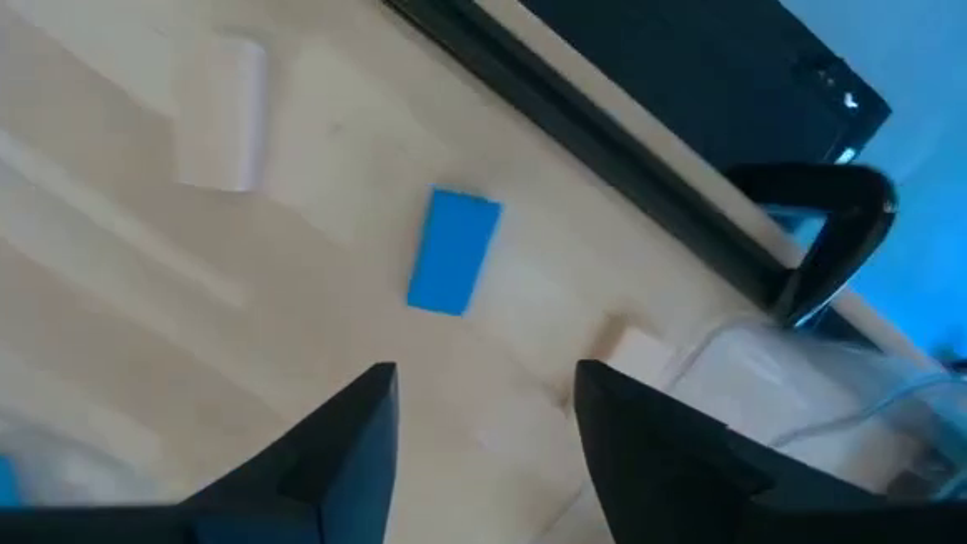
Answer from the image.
Question: How far is the blue block in front of your fingers, counting only the gripper's forward direction in millimeters?
Answer: 160 millimetres or so.

